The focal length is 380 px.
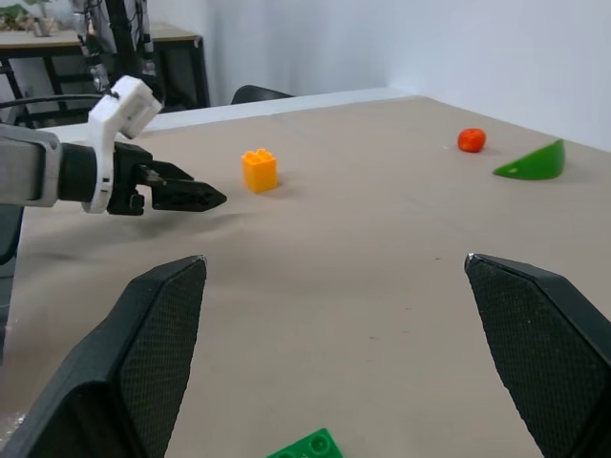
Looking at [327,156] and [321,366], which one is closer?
[321,366]

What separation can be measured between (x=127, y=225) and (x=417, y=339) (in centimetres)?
28.7

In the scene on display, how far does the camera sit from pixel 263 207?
411 millimetres

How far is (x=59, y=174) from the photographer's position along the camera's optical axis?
0.285 meters

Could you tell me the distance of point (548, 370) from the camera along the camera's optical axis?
0.070 metres

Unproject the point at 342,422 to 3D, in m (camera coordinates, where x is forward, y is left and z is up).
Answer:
(0.204, -0.021, -0.105)

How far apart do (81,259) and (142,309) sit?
0.307 metres

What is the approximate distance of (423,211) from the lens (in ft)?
1.345

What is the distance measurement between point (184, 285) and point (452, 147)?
0.581m

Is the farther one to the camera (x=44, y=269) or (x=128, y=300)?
(x=44, y=269)

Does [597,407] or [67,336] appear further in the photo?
[67,336]

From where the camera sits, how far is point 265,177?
0.431 m

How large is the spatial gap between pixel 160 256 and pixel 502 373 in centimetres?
29.9

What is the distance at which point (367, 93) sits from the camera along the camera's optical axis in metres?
0.870

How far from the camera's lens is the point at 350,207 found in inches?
16.36

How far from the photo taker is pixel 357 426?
0.202 meters

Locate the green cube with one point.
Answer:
[310, 445]

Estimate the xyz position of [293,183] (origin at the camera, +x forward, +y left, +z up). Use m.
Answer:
(0.462, 0.012, 0.054)
